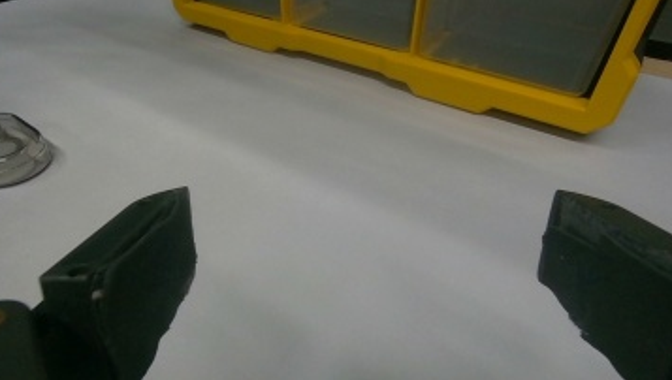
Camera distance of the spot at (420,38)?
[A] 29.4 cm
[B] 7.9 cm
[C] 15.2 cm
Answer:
[A] 29.4 cm
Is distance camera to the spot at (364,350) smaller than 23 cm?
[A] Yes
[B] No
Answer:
[A] Yes
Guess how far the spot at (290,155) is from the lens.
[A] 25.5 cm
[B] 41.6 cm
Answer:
[A] 25.5 cm
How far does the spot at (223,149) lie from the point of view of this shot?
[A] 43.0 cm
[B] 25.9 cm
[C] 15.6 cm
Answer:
[B] 25.9 cm
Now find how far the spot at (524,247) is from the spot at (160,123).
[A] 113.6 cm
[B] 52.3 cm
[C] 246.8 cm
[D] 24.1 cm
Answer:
[D] 24.1 cm
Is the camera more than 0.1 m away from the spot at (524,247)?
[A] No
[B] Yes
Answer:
[B] Yes
